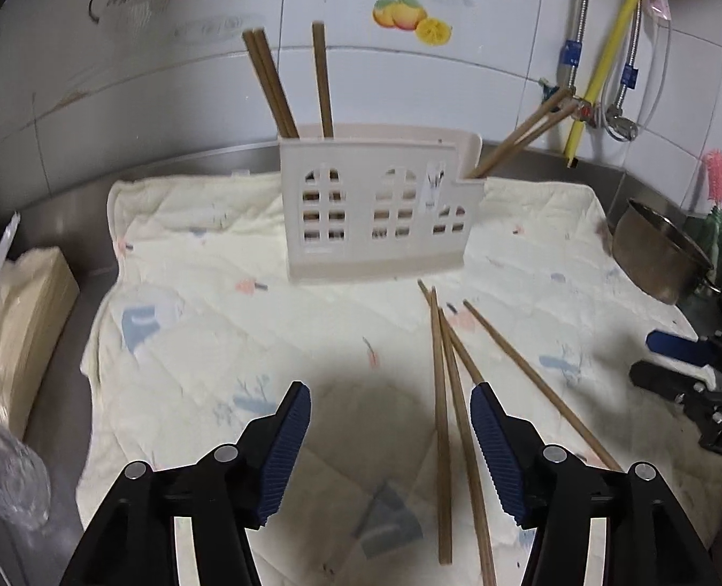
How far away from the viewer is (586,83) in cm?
35.4

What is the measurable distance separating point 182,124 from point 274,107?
0.595ft

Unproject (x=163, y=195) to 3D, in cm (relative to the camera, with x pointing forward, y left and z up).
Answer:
(29.7, 21.3, 10.5)

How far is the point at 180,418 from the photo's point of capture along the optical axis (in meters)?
0.201

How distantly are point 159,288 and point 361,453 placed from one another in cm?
25.1

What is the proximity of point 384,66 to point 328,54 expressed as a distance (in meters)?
0.067

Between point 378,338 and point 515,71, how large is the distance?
0.400 m

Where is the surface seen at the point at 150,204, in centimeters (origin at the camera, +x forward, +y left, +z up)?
(29.7, 23.1, 9.7)

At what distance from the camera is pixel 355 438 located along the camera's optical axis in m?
0.204

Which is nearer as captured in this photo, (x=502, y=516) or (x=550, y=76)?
(x=502, y=516)

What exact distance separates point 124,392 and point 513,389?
0.316m

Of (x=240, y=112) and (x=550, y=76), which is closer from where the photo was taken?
(x=240, y=112)

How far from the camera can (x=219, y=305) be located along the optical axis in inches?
11.39

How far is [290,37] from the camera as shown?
0.268m

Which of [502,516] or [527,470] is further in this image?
[502,516]

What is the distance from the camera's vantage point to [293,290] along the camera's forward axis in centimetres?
31.2

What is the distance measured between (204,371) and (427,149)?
0.252 meters

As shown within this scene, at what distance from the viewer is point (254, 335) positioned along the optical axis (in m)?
0.267

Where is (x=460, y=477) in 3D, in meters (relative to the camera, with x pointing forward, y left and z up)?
(0.181, -0.062, -0.119)

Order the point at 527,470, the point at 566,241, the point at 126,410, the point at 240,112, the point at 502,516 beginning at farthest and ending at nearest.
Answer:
the point at 566,241 → the point at 240,112 → the point at 126,410 → the point at 502,516 → the point at 527,470

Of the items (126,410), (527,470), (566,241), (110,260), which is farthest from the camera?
(566,241)

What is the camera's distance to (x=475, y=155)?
303 millimetres

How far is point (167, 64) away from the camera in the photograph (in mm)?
244
